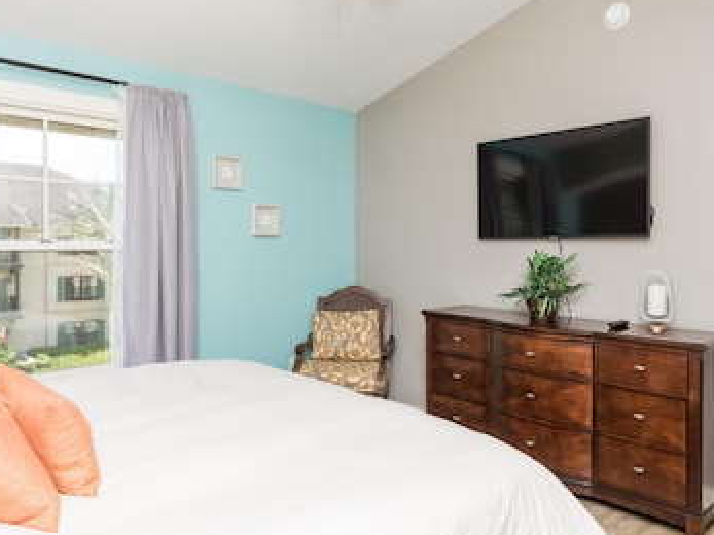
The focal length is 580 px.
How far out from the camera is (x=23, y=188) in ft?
10.8

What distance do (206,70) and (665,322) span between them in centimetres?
314

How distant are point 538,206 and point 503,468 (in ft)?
7.30

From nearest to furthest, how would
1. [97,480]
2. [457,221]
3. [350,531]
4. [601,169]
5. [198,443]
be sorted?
[350,531] < [97,480] < [198,443] < [601,169] < [457,221]

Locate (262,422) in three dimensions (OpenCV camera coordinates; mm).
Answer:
(-309, 507, 1933)

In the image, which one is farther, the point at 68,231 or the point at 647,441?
the point at 68,231

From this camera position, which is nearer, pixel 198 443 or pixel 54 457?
pixel 54 457

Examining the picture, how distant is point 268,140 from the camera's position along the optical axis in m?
4.22

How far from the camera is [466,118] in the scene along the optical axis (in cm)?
397

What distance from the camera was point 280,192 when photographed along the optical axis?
4318 millimetres

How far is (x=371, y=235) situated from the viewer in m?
4.68

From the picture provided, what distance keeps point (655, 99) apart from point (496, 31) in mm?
1177

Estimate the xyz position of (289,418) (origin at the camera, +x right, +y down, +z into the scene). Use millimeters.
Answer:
(-226, 504, 1973)

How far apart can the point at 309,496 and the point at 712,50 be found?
2.91 m

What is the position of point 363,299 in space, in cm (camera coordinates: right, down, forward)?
(5, 24, 448)

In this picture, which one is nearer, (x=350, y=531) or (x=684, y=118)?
(x=350, y=531)

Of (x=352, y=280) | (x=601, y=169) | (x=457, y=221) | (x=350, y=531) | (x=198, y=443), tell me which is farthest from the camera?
(x=352, y=280)

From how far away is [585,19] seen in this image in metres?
3.32

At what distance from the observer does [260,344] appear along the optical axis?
4.26 meters

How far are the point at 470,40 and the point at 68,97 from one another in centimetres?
256

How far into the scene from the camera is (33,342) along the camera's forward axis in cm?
342

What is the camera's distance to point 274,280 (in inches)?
170

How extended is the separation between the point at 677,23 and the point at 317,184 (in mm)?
2613
